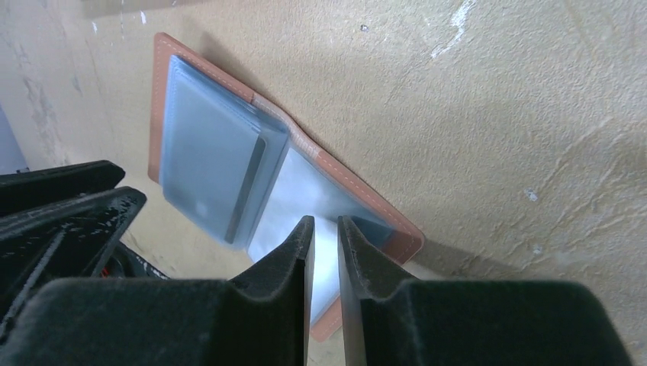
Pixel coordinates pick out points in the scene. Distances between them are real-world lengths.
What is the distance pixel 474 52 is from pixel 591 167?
0.047 m

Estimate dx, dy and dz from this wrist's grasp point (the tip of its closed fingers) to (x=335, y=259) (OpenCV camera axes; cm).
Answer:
(0.4, 2.0, 1.5)

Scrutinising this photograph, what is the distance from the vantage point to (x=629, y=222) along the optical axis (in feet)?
0.299

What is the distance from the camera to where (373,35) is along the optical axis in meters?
0.116

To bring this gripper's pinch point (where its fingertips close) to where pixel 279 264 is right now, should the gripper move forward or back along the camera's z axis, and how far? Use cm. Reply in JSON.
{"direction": "back", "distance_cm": 6.1}

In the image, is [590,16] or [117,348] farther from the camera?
[590,16]

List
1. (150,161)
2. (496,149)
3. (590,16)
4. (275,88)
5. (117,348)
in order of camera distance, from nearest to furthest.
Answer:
(117,348) → (590,16) → (496,149) → (275,88) → (150,161)

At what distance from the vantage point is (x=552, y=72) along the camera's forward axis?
0.294 ft

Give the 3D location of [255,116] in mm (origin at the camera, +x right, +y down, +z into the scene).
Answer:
(-34, -33, 149)

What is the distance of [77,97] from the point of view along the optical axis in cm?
30.3

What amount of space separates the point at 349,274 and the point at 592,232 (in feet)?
0.247

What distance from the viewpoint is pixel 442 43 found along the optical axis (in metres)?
0.104

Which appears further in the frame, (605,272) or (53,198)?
(53,198)

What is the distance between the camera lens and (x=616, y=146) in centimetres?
8.7

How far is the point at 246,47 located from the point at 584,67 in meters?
0.131

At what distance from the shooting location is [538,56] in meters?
0.090

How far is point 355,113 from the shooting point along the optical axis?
132mm

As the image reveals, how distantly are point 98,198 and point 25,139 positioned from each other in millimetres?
481

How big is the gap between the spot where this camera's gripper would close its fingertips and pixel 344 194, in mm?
15

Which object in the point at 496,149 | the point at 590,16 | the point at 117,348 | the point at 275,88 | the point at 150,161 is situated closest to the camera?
the point at 117,348

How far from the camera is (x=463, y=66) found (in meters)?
0.102

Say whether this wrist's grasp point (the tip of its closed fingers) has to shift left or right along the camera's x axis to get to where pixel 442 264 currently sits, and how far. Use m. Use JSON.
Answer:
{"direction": "right", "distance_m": 0.047}

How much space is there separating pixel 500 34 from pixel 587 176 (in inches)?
1.87

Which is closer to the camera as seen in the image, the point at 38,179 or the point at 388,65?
the point at 388,65

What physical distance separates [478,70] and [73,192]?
202 mm

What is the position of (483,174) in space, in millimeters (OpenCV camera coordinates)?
(51, -5, 111)

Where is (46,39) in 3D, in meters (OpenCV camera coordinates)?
(-0.258, -0.136, 0.298)
